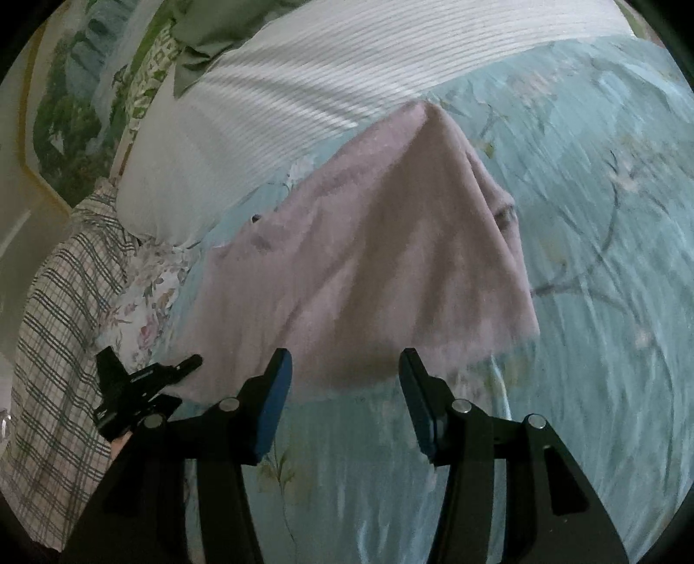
The real-world distance between the point at (384, 422) and the point at (364, 224) is approximately 165 mm.
Looking through the camera, the point at (325, 186) is about 279 mm away.
In the real scene, the point at (393, 328) and the point at (418, 458) are separated by 84 mm, point to point.
The depth of the point at (418, 458) is 119 mm.
Behind the point at (438, 485), at a greater camera distance, sits the point at (537, 126), by 61 mm.
Seen from the camera, the point at (364, 224) lies at a depth of 236 mm.
Comparing how far the point at (384, 422) and the point at (393, 328) are from the camera, the farther is the point at (393, 328).
